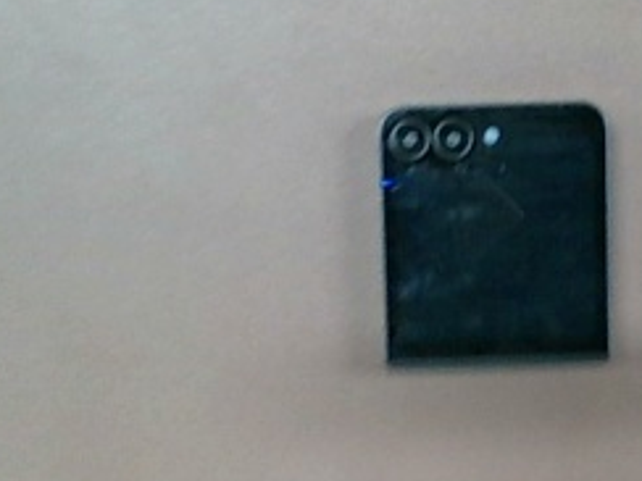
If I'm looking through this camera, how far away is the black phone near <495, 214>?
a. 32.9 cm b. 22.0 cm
a
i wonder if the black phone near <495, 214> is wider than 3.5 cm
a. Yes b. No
a
